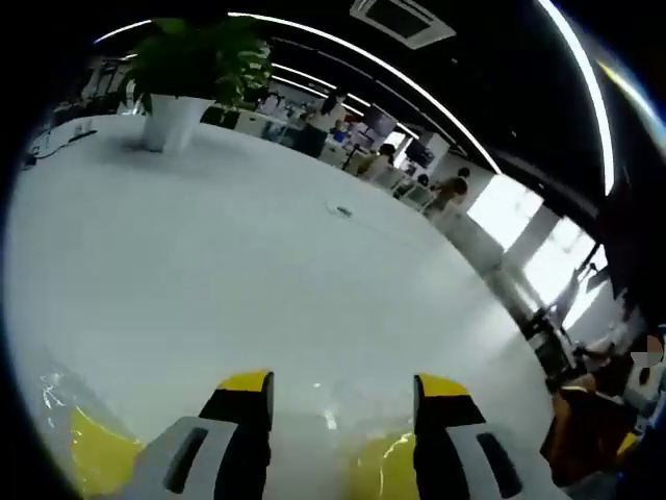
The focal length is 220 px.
Prompt: Depth reading at the spot at [338, 415] (inches)?
Response: 5.4 in.

Prompt: Quick one: how much further out is the spot at [271, 155] than the spot at [356, 225] (inches)?
Response: 5.4 in.

Prompt: Checking: how far is the spot at [503, 173] from my camera right now (inches)?
Response: 155.5 in.

Prompt: Guess how far the spot at [404, 256] is from the lens. Use inches.
Response: 17.9 in.

